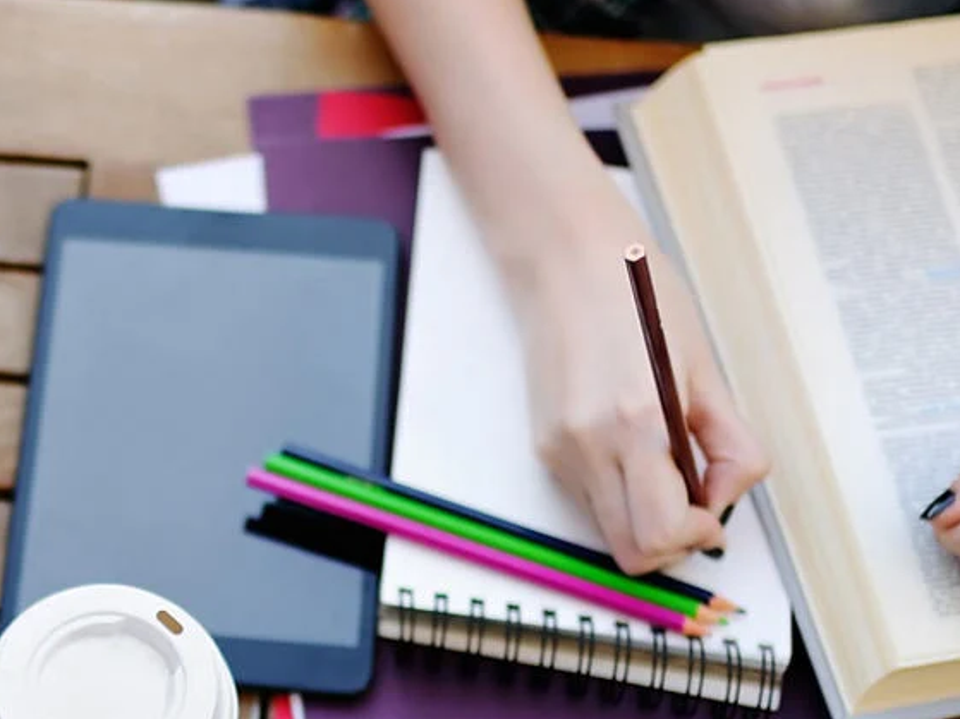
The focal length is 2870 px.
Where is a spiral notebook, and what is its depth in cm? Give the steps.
Location: (514, 484)
Edges: (419, 177), (684, 706)
Span in pixels = sqrt((684 - 419)^2 + (706 - 177)^2) = 592 px
Physical span: about 21.5 cm
Depth = focal length * physical span / span in pixels = 2870 * 21.5 / 592 = 104.2 cm
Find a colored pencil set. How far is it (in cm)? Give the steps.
Location: (488, 539)
Edges: (263, 465), (722, 622)
Span in pixels = sqrt((722 - 263)^2 + (622 - 465)^2) = 485 px
Physical span: about 17.5 cm
Depth = focal length * physical span / span in pixels = 2870 * 17.5 / 485 = 103.6 cm
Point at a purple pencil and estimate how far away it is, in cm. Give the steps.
Location: (469, 549)
Edges: (244, 476), (703, 628)
Span in pixels = sqrt((703 - 244)^2 + (628 - 476)^2) = 484 px
Physical span: about 17.4 cm
Depth = focal length * physical span / span in pixels = 2870 * 17.4 / 484 = 103.2 cm
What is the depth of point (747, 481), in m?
1.01
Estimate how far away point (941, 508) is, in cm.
102.2
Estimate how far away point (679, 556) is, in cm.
101.9
